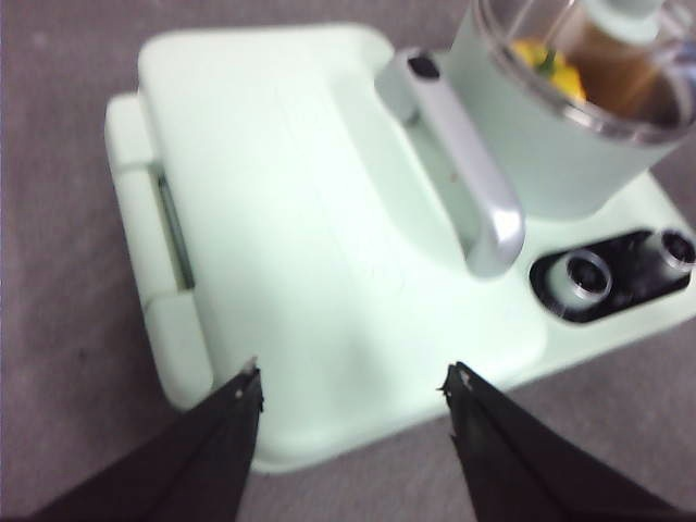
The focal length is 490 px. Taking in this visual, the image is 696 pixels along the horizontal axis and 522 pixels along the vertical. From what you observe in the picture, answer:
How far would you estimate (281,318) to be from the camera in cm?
22.6

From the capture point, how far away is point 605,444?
0.337 metres

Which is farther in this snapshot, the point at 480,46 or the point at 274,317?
the point at 480,46

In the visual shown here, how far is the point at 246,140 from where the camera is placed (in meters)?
0.268

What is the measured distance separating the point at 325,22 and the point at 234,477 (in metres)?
0.453

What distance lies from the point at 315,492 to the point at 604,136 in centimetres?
25.2

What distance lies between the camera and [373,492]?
28.6 centimetres

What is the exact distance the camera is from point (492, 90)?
0.941 feet

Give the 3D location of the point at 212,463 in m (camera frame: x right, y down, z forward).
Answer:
(-0.026, 0.037, 0.090)

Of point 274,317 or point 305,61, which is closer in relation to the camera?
point 274,317

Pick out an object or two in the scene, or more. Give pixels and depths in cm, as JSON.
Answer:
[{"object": "griddle cover", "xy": [295, 218], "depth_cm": 25.3}]

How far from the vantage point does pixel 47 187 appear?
322 mm

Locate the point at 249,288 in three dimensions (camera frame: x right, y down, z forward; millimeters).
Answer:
(-50, 13, 230)

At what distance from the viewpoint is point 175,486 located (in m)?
0.076

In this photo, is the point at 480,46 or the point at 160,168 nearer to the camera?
the point at 160,168

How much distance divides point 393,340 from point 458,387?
0.127m

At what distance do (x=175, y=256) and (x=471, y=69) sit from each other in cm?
20.2

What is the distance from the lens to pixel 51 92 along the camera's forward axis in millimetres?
355
